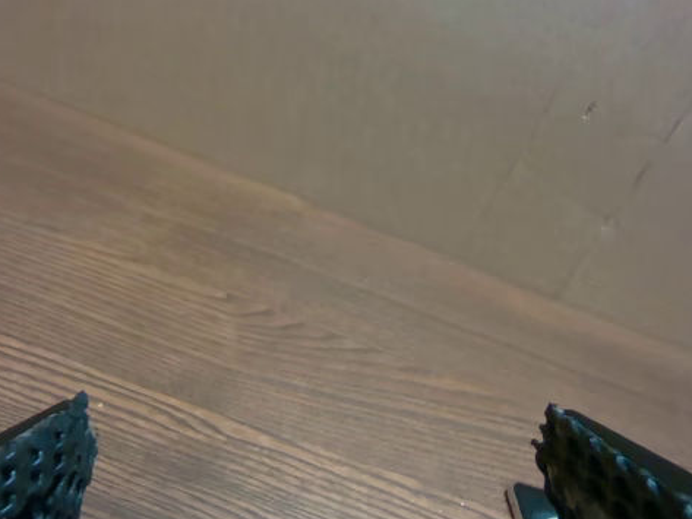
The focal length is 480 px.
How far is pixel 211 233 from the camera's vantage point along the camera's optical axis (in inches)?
18.38

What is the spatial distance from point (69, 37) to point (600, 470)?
67.9cm

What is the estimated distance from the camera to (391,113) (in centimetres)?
57.1

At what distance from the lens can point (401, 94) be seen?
561 mm

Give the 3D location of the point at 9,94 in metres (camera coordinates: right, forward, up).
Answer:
(-0.410, 0.553, 0.202)

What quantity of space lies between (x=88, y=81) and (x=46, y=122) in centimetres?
8.3

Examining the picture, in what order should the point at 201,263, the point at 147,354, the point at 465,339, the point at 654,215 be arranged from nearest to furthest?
the point at 147,354
the point at 201,263
the point at 465,339
the point at 654,215

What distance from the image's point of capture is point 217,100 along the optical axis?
57.6cm

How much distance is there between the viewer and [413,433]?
34.5 centimetres

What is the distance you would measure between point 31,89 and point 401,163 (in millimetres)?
482

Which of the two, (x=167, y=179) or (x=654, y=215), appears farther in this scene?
(x=654, y=215)

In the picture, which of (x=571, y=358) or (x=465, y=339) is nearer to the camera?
(x=465, y=339)

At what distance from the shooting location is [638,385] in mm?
539

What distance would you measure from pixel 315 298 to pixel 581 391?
282 mm

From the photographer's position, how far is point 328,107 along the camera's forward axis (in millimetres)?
572

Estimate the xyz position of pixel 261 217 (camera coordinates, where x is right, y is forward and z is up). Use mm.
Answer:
(-97, 536, 48)

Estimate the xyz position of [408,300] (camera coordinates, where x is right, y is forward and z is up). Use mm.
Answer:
(65, 505, -43)

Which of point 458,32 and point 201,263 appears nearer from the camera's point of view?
point 201,263

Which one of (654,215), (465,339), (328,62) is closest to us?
(465,339)

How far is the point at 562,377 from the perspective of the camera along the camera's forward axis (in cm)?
48.8

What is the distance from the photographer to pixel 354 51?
0.54 m

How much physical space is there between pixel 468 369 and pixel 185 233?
0.29m

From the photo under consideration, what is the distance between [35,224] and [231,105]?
28.2cm
